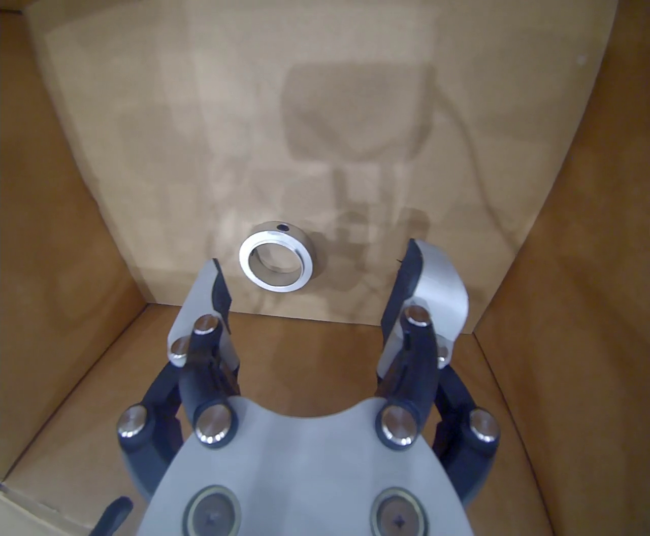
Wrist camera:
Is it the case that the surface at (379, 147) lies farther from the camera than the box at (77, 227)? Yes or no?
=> No
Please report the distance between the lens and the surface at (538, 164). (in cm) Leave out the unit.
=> 11.5
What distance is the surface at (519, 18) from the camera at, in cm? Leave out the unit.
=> 8.5
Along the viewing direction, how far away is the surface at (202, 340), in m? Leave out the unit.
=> 0.085
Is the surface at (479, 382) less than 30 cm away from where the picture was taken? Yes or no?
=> Yes
